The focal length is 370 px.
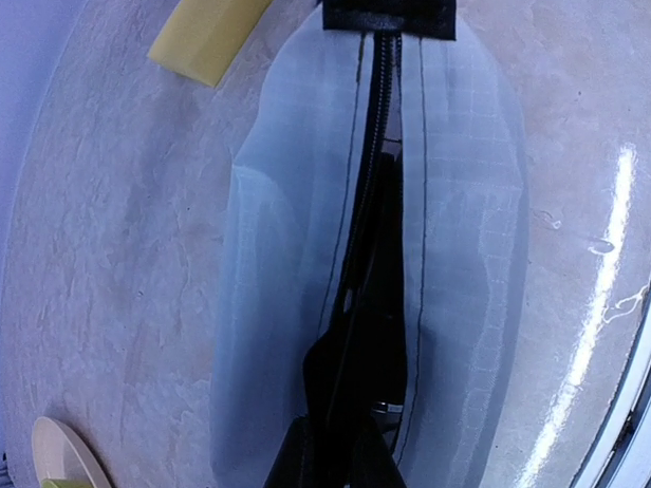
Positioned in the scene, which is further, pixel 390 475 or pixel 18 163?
pixel 18 163

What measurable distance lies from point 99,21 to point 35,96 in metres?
0.19

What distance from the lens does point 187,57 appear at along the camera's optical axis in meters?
0.22

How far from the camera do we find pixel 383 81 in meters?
0.08

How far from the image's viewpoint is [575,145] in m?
0.14

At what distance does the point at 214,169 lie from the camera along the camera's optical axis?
0.24m

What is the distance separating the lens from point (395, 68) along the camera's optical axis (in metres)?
0.08

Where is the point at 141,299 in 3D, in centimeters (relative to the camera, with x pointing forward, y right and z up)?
(25.8, -14.0, -4.2)

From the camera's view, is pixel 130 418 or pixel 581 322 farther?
pixel 130 418

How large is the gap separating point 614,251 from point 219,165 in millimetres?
230

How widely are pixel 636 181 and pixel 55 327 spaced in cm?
49.9

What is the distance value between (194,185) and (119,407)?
0.20 m

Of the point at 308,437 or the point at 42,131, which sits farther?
the point at 42,131

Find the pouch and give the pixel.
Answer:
(464, 257)

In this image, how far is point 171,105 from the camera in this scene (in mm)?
268

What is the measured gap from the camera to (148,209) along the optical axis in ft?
0.87

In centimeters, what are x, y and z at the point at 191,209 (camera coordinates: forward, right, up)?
(24.1, -9.0, 2.3)

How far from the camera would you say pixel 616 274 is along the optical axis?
0.13 metres
